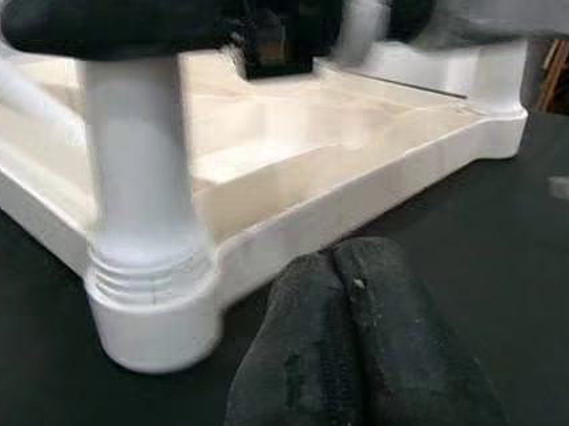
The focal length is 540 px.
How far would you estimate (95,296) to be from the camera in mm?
225

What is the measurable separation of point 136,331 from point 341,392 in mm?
177

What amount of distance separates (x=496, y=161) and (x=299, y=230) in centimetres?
22.4

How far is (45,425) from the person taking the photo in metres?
0.216

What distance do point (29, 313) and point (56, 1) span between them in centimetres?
16.6

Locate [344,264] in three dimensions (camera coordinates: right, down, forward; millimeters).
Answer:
(9, 8, 82)

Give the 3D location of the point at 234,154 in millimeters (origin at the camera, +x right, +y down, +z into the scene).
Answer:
(-39, -46, 433)

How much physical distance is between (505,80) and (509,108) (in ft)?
0.078

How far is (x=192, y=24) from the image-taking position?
0.175m

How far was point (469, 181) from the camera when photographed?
40.0 centimetres

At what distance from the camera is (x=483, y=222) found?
1.144 feet

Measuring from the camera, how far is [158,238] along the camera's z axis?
8.57 inches

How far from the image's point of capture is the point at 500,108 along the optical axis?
441 mm

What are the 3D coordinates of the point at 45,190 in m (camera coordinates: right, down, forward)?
(-0.153, -0.014, 0.356)

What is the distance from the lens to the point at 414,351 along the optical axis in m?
0.063

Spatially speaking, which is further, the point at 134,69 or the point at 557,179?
the point at 557,179

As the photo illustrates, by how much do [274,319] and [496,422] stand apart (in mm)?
31

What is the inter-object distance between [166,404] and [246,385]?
0.564 ft

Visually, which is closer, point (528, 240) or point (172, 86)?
point (172, 86)

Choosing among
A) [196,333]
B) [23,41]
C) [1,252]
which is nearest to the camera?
[23,41]

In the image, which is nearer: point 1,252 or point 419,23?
point 419,23

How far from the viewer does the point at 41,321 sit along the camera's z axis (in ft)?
0.878

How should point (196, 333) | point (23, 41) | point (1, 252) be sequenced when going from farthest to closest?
point (1, 252) > point (196, 333) > point (23, 41)
